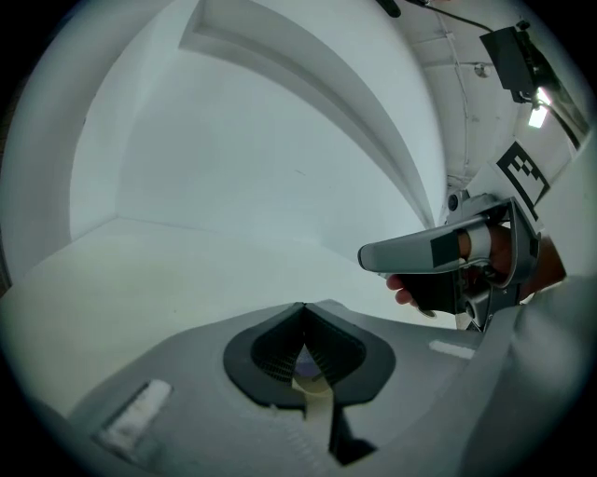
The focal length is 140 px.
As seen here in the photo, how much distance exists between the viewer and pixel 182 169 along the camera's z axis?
31.3 cm

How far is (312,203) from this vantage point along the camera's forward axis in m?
0.60

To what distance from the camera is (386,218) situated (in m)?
1.05

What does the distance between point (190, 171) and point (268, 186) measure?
0.833ft

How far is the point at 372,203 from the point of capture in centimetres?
87.2

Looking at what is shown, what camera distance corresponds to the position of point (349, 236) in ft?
2.70

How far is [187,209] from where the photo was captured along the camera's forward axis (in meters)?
0.35

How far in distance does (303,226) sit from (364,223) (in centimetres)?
48.4

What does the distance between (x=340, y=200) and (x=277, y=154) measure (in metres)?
0.39

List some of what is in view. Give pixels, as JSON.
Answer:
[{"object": "beige soap dish", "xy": [316, 386]}]

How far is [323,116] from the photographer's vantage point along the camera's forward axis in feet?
1.62

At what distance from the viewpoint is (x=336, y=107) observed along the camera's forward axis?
508 millimetres

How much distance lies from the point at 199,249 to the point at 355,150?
804mm

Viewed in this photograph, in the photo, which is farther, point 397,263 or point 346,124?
point 346,124

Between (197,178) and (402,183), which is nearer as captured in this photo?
(197,178)

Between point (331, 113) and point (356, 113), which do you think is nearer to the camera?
point (331, 113)

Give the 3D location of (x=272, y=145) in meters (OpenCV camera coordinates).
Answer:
(-0.093, -0.315, 0.437)

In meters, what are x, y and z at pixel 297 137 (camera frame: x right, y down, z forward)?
(-0.010, -0.376, 0.471)
